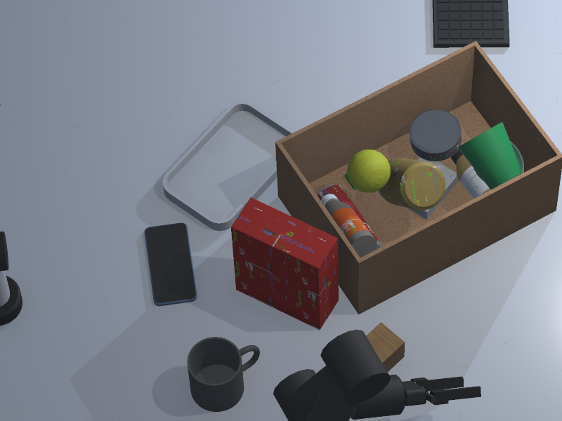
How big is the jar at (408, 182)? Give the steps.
Real size: about 9.1 cm
Opposite edges: (389, 178), (444, 190)
Size in pixels = sqrt((444 - 389)^2 + (190 - 178)^2) = 56 px
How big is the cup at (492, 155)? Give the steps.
Real size: about 8.5 cm
Opposite edges: (480, 135), (506, 180)
Size in pixels = sqrt((506 - 480)^2 + (180 - 135)^2) = 52 px
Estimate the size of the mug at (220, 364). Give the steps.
Real size: about 11.7 cm
Opposite edges: (210, 410), (227, 340)
Size in pixels = sqrt((227 - 210)^2 + (410 - 340)^2) = 72 px
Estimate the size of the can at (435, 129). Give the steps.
Real size: about 8.9 cm
Opposite edges: (435, 109), (435, 161)
Size in pixels = 161 - 109 = 52 px
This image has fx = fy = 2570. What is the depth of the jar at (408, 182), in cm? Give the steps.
Depth = focal length * real size / size in pixels = 2570 * 9.1 / 56 = 417.6 cm
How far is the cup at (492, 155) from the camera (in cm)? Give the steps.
Depth = focal length * real size / size in pixels = 2570 * 8.5 / 52 = 420.1 cm
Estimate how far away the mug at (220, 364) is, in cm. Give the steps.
Depth = focal length * real size / size in pixels = 2570 * 11.7 / 72 = 417.6 cm
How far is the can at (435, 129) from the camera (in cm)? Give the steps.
Depth = focal length * real size / size in pixels = 2570 * 8.9 / 52 = 439.9 cm
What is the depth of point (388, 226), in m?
4.222
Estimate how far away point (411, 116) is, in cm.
427.3
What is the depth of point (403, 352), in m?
4.085
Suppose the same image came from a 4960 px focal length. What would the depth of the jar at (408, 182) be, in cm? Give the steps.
Depth = focal length * real size / size in pixels = 4960 * 9.1 / 56 = 806.0 cm
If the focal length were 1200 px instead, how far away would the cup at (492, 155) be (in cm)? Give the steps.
Depth = focal length * real size / size in pixels = 1200 * 8.5 / 52 = 196.2 cm
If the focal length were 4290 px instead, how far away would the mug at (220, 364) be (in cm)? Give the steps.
Depth = focal length * real size / size in pixels = 4290 * 11.7 / 72 = 697.1 cm
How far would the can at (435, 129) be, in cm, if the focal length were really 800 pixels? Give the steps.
Depth = focal length * real size / size in pixels = 800 * 8.9 / 52 = 136.9 cm
